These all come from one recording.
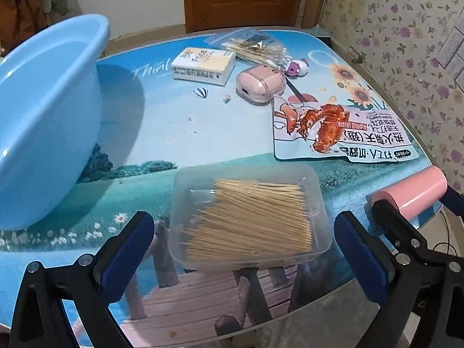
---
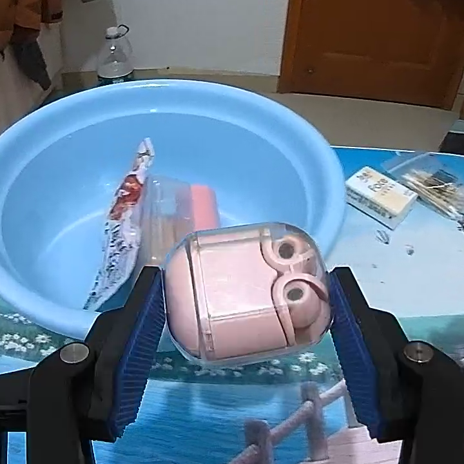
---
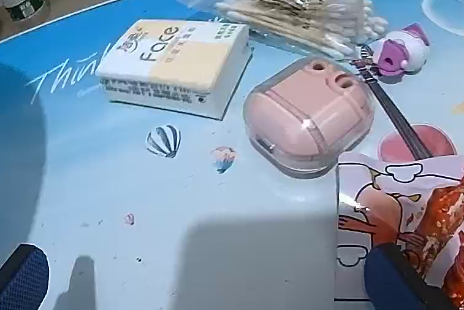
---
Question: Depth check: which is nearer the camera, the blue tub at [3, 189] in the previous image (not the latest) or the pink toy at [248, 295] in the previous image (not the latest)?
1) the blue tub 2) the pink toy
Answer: 2) the pink toy

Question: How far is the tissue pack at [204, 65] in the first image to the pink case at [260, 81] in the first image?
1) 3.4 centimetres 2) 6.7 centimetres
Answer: 2) 6.7 centimetres

